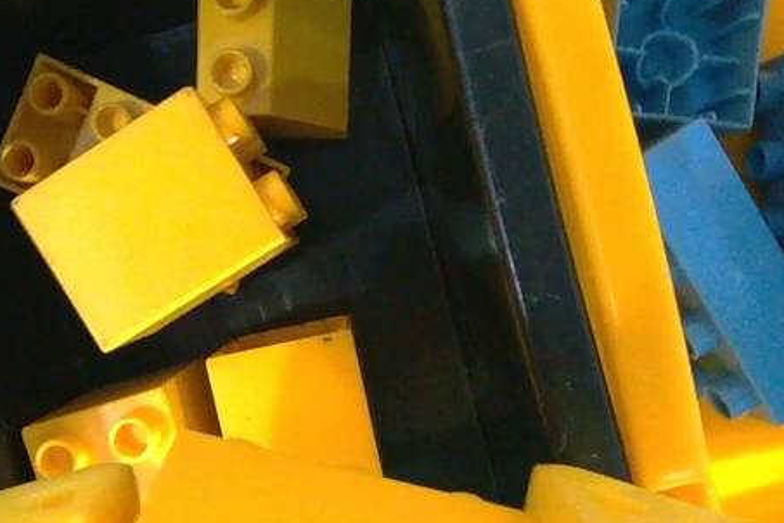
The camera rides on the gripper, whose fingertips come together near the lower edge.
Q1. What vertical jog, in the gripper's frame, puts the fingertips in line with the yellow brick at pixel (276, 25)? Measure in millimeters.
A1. Up by 51 mm

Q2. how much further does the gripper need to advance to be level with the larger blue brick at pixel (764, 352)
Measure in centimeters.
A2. 4.6 cm

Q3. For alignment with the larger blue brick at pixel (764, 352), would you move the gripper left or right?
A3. Right

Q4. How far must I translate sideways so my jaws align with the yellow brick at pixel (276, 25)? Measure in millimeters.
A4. Left by 13 mm

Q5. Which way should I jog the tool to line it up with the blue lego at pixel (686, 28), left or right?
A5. Right

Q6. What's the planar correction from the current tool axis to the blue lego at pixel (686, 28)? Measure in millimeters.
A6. Right by 79 mm, then up by 49 mm

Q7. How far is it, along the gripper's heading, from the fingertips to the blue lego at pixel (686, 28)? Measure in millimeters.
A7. 95 mm

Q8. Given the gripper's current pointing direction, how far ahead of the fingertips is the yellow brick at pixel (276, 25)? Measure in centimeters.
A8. 8.1 cm

